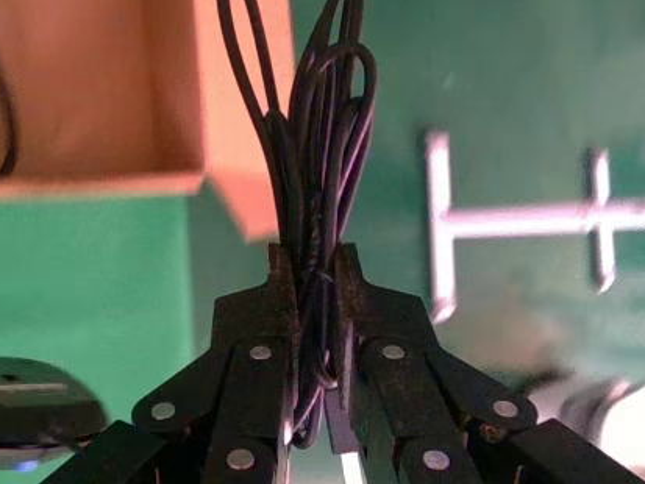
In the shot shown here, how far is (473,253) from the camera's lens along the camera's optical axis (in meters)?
1.726

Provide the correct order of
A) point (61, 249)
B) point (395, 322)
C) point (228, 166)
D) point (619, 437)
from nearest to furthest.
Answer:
1. point (395, 322)
2. point (61, 249)
3. point (228, 166)
4. point (619, 437)

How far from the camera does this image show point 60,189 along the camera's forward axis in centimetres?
37.6

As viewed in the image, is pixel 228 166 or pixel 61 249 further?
pixel 228 166

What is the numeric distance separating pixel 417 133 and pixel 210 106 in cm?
110.0

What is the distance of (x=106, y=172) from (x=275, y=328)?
34.4 cm

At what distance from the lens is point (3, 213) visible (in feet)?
1.267

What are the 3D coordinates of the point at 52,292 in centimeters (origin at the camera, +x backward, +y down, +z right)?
(-40.3, 3.1, -16.5)

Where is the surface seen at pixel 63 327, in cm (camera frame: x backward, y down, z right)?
(-40.6, 5.2, -16.0)

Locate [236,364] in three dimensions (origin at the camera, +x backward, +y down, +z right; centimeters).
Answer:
(-11.0, 2.0, -1.4)

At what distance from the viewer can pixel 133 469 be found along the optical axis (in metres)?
0.089

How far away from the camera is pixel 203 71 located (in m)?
0.450

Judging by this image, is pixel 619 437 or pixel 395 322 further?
pixel 619 437

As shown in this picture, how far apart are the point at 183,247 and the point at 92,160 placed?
87 mm

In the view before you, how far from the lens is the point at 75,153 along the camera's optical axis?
1.377ft

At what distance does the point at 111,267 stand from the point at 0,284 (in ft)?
0.234

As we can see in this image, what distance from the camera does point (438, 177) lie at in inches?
61.85

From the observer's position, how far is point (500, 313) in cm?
179.2

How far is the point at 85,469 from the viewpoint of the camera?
88 millimetres

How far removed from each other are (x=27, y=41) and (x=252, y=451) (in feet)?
1.262

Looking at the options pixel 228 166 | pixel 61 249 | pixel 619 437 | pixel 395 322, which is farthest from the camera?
pixel 619 437
